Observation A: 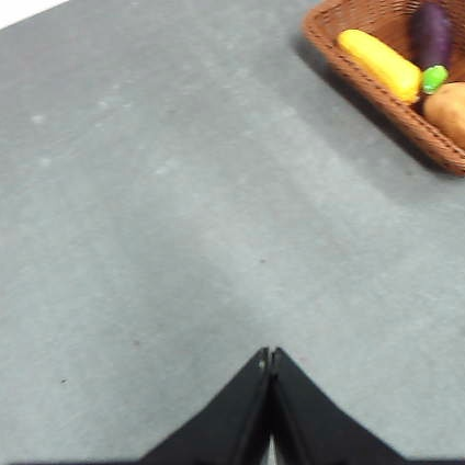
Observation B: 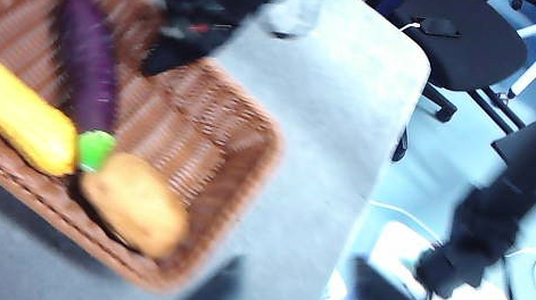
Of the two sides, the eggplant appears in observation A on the right.
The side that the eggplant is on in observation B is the left.
